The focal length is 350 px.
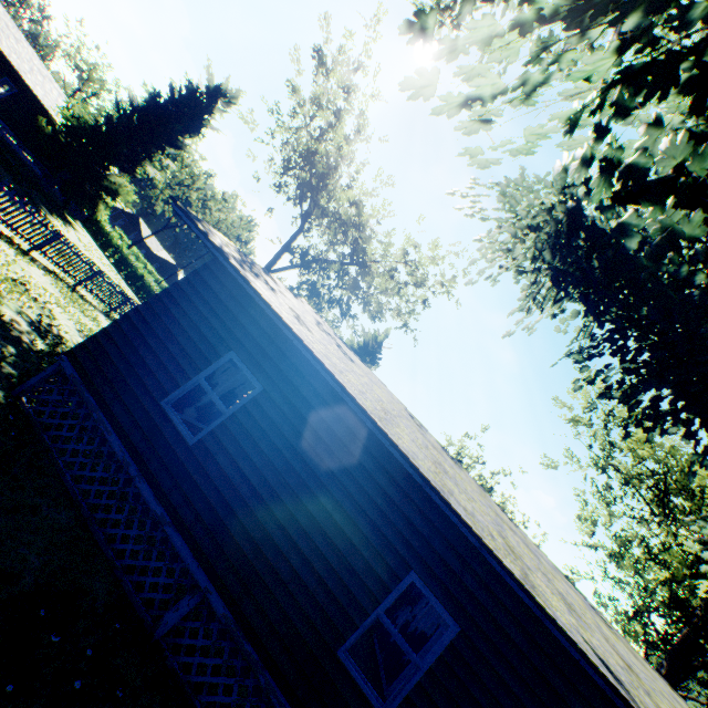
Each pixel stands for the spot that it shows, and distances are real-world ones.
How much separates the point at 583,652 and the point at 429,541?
2229 millimetres

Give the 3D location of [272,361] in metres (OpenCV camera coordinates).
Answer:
(-1.58, 0.14, 6.90)

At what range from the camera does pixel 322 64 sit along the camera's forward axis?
18844mm

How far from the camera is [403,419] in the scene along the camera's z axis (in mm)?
8289

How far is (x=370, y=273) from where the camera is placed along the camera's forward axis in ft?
77.8

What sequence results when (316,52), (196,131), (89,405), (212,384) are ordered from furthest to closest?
(196,131) → (316,52) → (212,384) → (89,405)

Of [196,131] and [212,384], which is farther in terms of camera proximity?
[196,131]

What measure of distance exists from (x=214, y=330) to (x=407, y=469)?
465 centimetres

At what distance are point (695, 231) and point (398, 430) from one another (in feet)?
18.5

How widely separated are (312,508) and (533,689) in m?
4.08

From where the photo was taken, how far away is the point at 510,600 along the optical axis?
5.52m

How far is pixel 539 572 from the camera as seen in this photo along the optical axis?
6.45 metres

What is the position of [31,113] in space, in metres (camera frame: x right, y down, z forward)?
(-27.19, -20.28, 29.84)

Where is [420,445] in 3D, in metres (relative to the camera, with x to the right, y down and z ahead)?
(1.36, 1.85, 7.19)

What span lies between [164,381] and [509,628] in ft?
23.4

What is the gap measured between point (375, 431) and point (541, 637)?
4026 millimetres

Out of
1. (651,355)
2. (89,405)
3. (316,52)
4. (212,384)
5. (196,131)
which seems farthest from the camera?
(196,131)

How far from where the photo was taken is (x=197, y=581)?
5.58 m

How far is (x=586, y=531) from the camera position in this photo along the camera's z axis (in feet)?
90.1

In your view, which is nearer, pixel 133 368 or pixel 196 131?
pixel 133 368

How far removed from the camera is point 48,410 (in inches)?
258

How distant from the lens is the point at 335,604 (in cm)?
545

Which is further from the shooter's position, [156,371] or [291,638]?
[156,371]
